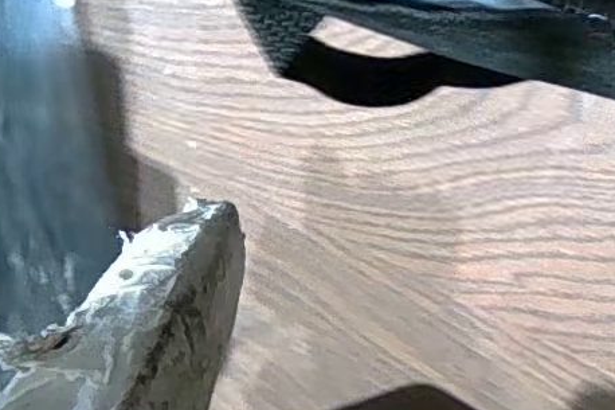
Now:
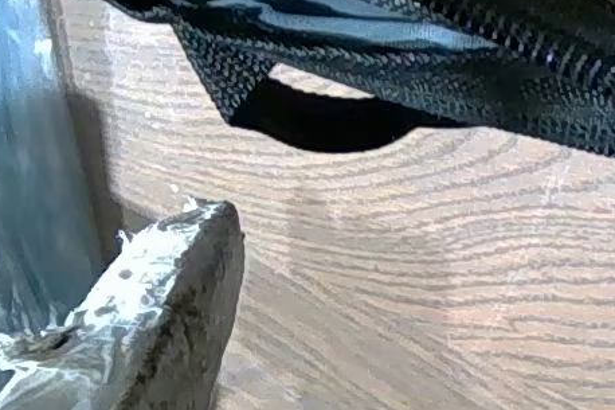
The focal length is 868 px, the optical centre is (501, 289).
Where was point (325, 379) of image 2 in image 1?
[335, 332]
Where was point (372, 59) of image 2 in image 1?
[428, 16]
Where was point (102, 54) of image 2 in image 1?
[123, 12]
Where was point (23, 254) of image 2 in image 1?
[41, 206]
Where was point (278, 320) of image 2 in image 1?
[291, 274]
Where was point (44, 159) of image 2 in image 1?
[63, 113]
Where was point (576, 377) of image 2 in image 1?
[578, 330]
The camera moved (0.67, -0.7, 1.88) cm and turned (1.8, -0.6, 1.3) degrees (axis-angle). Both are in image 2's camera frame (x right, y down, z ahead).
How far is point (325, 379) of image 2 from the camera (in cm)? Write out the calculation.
Same point in image 1: (335, 332)
Lens distortion: small
Corrected for the turn = (335, 332) rotated by (-1.8, 0.6, -1.3) degrees = (345, 363)
Shift in x = 345 − 325 = 20 px
Pixels from centre = 345 − 501 = -156 px
Depth = (focal length × move right − pixels from centre × move ahead) ÷ shift = (868 × 0.67 − (-156) × 1.88) ÷ 20 = (581.56 − (-293.28)) ÷ 20 = 874.84 ÷ 20 = 43.7 cm
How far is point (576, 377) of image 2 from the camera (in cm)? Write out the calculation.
Same point in image 1: (578, 330)
Lens distortion: small
Corrected for the turn = (578, 330) rotated by (-1.8, 0.6, -1.3) degrees = (589, 356)
Shift in y = 356 − 377 = -21 px
Pixels from centre = 356 − 289 = 67 px
Depth = (focal length × move down − pixels from centre × move ahead) ÷ shift = (868 × (-0.7) − 67 × 1.88) ÷ (-21) = (-607.6 − 125.96) ÷ (-21) = -733.56 ÷ (-21) = 34.9 cm
